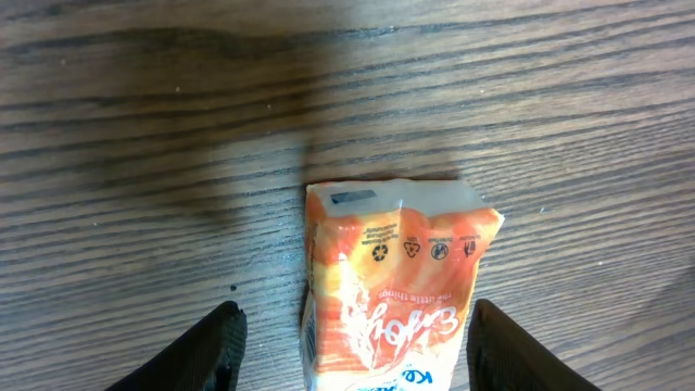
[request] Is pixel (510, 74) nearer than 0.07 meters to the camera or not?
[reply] No
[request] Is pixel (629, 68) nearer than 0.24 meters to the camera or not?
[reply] Yes
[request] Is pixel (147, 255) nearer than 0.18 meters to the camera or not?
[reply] Yes
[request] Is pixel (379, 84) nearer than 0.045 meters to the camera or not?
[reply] No
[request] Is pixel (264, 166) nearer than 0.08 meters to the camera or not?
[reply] No
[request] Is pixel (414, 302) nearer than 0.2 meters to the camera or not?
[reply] Yes
